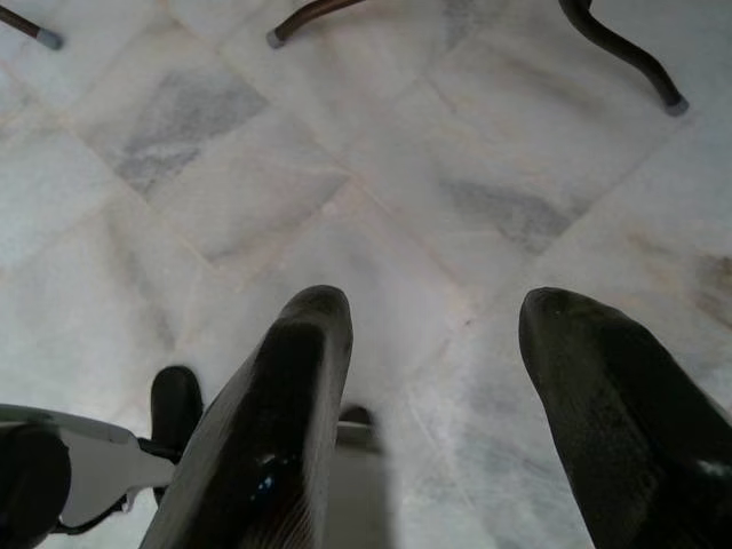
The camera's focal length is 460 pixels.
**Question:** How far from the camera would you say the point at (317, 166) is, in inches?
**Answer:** 28 in

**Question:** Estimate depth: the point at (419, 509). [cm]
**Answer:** 63 cm

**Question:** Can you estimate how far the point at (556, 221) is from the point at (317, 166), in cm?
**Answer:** 37 cm

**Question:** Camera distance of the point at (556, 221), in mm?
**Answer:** 687 mm

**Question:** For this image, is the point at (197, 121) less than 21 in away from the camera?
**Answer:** No

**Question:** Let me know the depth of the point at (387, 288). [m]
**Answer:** 0.68 m

